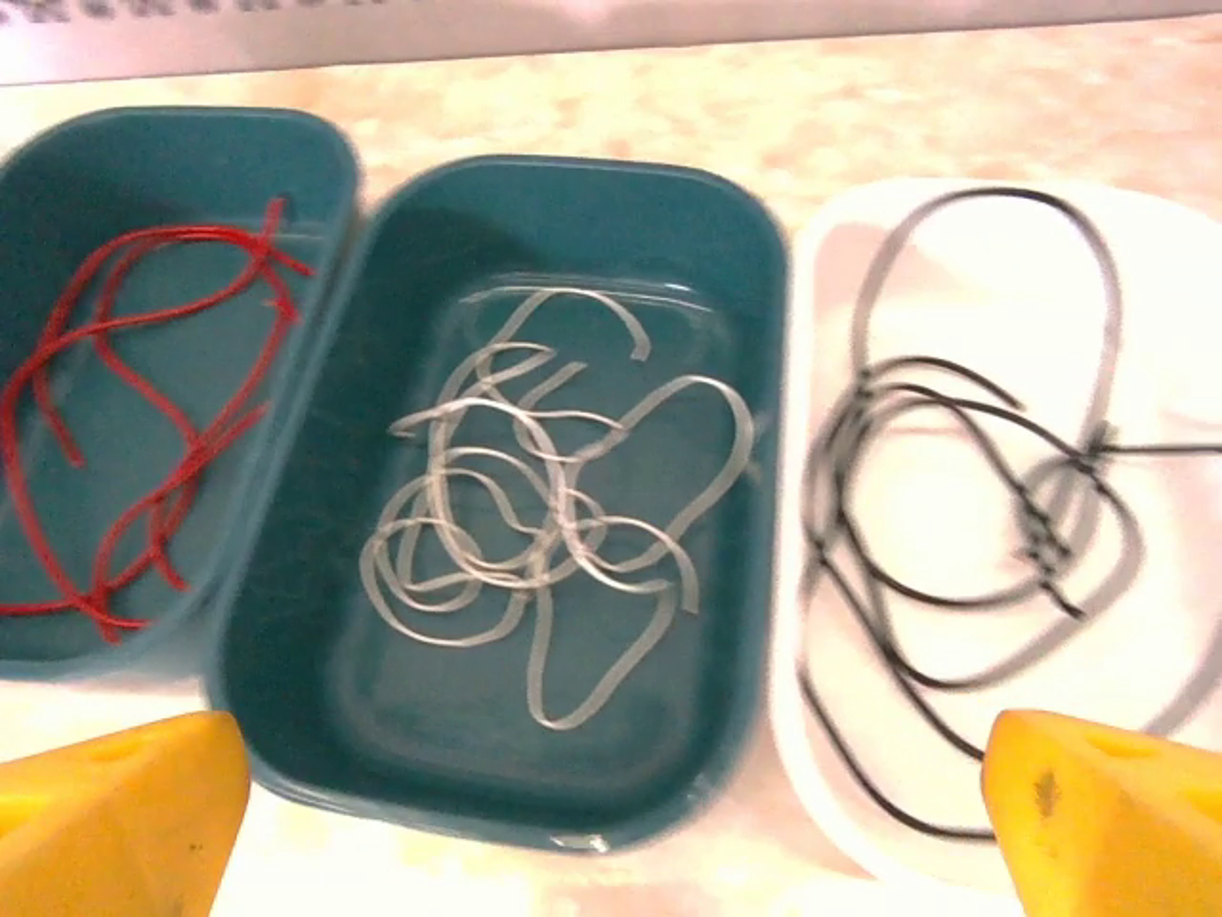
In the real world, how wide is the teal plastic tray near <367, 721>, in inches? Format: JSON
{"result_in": 6.4}
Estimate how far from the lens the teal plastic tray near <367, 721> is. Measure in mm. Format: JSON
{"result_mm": 268}
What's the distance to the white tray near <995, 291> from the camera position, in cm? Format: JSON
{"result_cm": 31.6}
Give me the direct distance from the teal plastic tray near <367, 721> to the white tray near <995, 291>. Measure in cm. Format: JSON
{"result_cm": 30.4}
